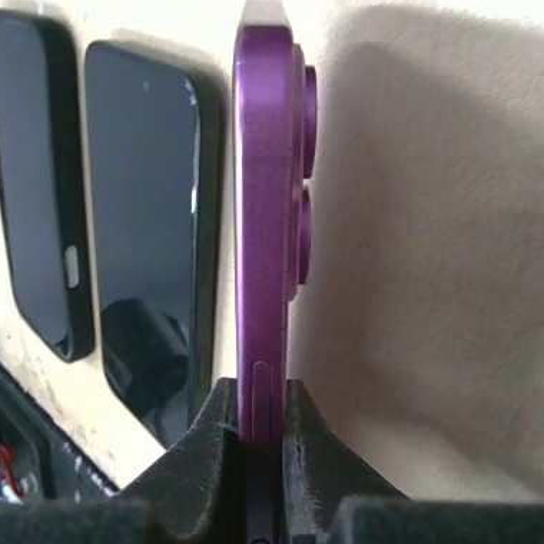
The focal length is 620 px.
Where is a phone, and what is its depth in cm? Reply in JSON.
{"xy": [27, 50], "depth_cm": 23.6}
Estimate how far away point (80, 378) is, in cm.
32.4
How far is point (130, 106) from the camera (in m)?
0.195
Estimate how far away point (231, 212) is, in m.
0.187
